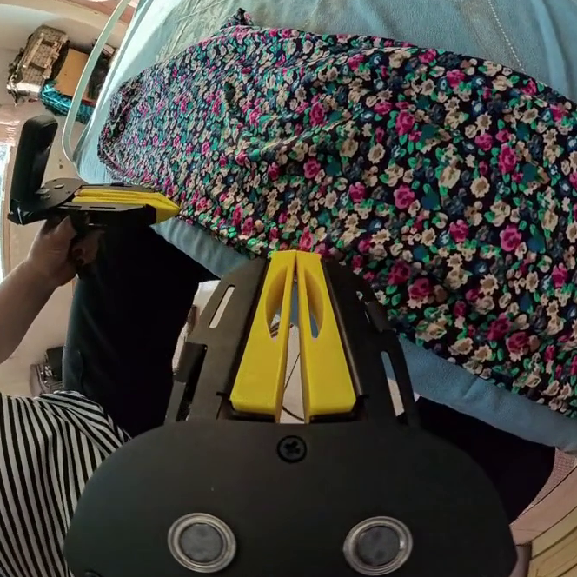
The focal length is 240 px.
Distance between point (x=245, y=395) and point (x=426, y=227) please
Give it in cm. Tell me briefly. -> Somewhere around 14.6 centimetres.
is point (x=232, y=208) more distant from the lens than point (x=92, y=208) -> Yes.
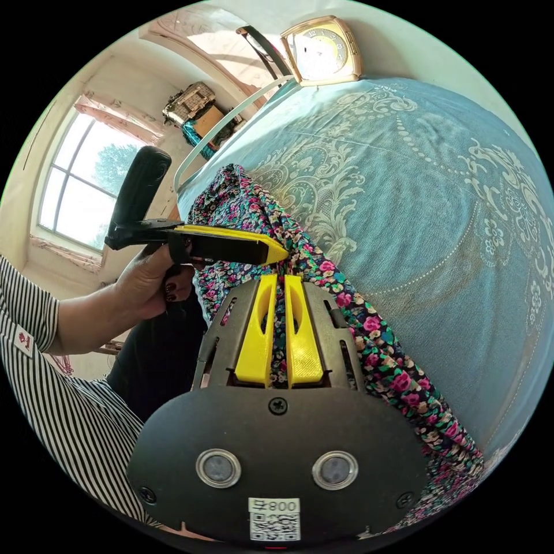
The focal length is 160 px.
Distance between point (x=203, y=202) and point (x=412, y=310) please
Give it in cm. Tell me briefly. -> Somewhere around 45.9 centimetres.
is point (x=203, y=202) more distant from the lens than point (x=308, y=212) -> Yes.
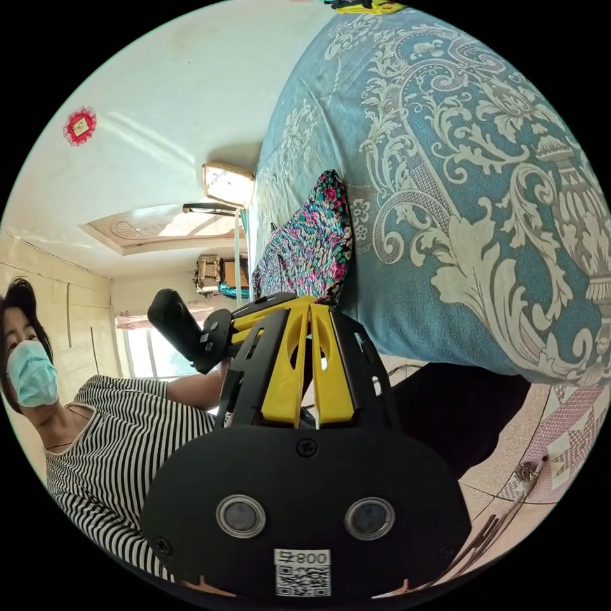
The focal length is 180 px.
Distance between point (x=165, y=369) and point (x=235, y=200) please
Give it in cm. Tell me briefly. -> Somewhere around 334.7 centimetres.
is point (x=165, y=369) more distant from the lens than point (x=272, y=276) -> Yes.
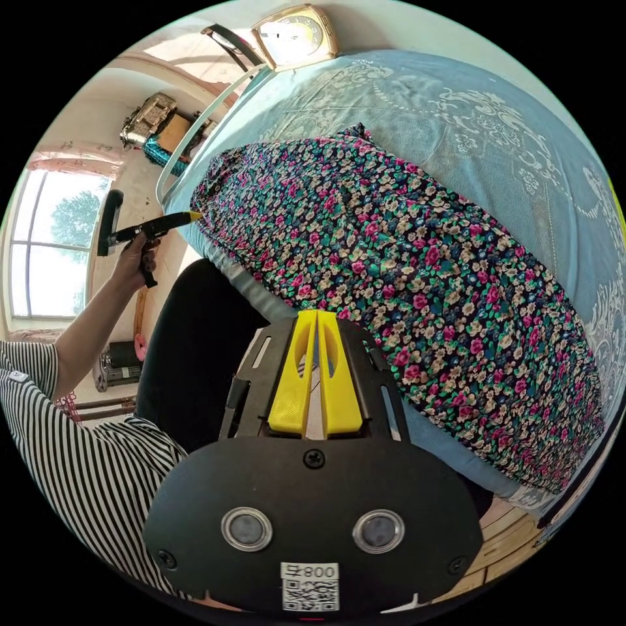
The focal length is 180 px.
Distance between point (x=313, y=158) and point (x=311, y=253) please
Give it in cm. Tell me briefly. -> Somewhere around 18.0 centimetres.
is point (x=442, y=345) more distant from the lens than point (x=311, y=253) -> No.
